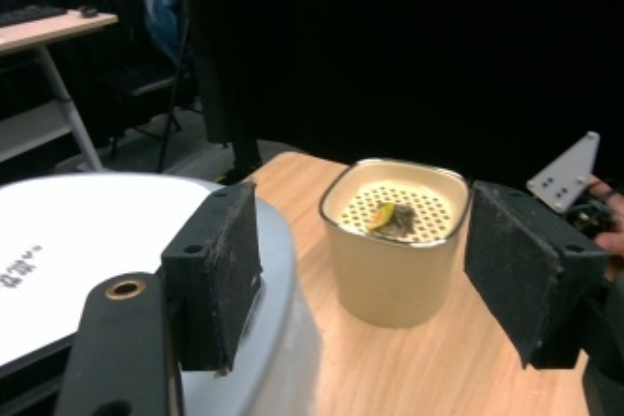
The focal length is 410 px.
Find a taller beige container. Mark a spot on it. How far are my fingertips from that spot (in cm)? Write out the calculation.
Where the fingertips would meet: pixel (372, 248), depth ≈ 11.2 cm
Taller beige container: pixel (394, 270), depth ≈ 38.6 cm
Forward = object depth - fingertip depth = 38.6 - 11.2 = 27.4 cm
Right of the fingertips ≈ 4.7 cm
Down from the fingertips ≈ 3.8 cm
Straight-line distance = √(forward² + right² + down²) = √(27.4² + 4.7² + 3.8²) = 28.1 cm
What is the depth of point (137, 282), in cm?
7.4
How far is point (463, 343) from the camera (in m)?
0.427
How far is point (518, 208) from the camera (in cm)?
9.3
